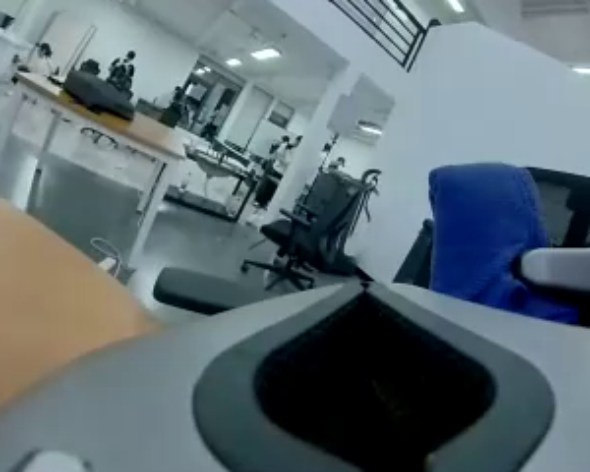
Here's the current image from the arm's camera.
estimated depth of point (109, 130) - 1.39 metres
camera range to point (425, 120) - 3.17 metres
point (482, 144) distance from viewpoint - 2.50 metres
nearer of point (349, 118) and point (557, 134) - Point (557, 134)
point (433, 22) camera depth - 3.47 metres
3D dist point (105, 148) to point (557, 134) - 5.85 metres
